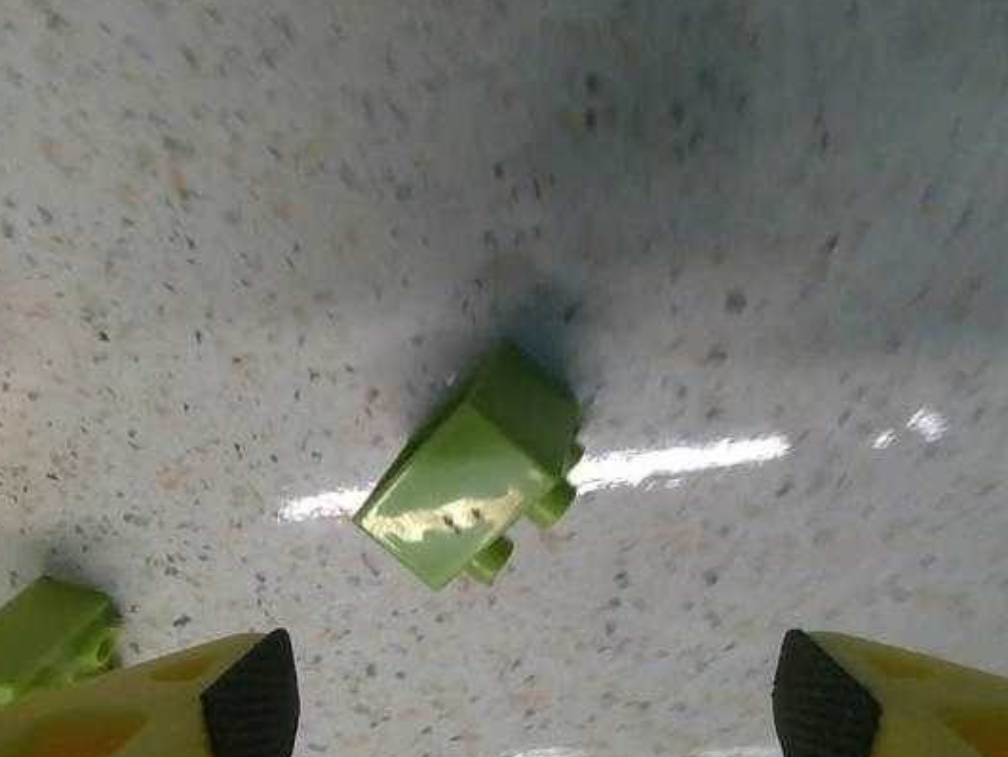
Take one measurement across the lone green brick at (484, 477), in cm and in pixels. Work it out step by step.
Physical size ~ 4.4 cm
Edges: (408, 567), (565, 384)
Size in the image = sqrt((565 - 408)**2 + (567 - 384)**2) = 241 px
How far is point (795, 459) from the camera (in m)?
0.14
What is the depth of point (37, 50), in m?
0.14
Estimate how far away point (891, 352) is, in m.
0.13
